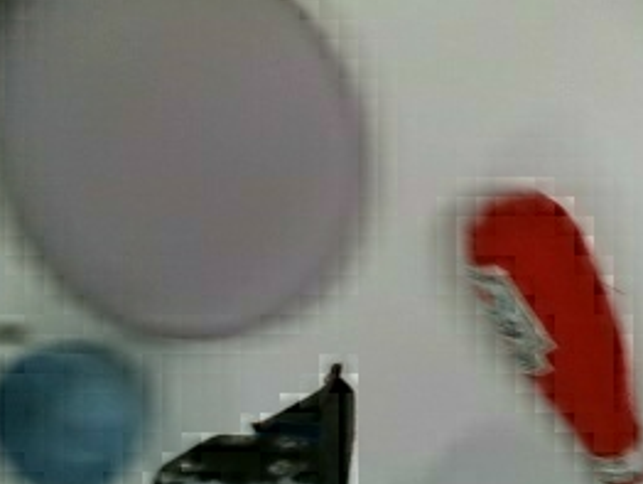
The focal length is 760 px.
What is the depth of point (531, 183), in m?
0.452
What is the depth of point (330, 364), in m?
0.445
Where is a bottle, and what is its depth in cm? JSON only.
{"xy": [558, 332], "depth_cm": 43.7}
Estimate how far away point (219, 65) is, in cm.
41.5
